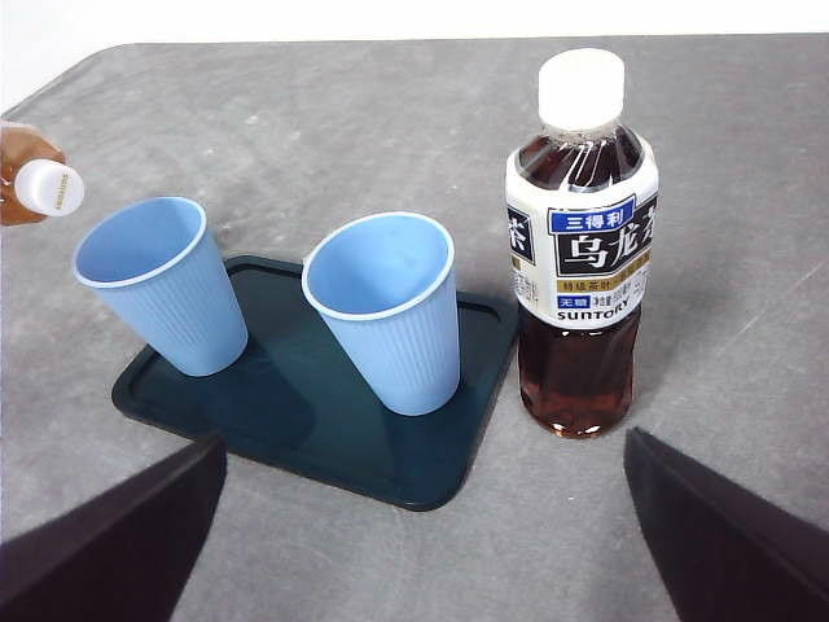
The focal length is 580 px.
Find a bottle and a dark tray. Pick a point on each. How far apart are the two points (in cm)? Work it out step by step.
Bottle: at (583, 184), depth ≈ 21.8 cm
Dark tray: at (292, 407), depth ≈ 38.3 cm
Offset across the image ≈ 18.3 cm
Depth offset = 38.3 − 21.8 = 16.5 cm
Total distance = √(offset across the image² + depth offset²) = √(18.3² + 16.5²) = 24.6 cm
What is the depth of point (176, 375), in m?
0.421
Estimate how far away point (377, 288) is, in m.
0.362
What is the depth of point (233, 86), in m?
0.738
